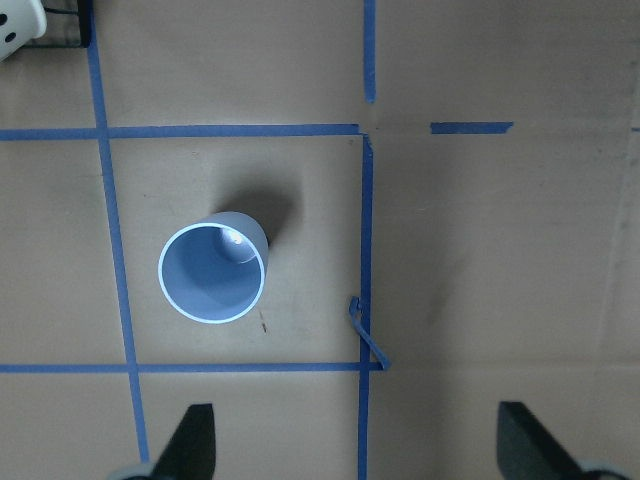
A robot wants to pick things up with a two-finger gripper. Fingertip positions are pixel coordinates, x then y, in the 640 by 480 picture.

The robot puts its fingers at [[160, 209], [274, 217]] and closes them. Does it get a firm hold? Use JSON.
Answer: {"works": false, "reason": "slips"}

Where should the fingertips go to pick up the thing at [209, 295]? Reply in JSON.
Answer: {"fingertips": [[171, 230], [266, 294]]}

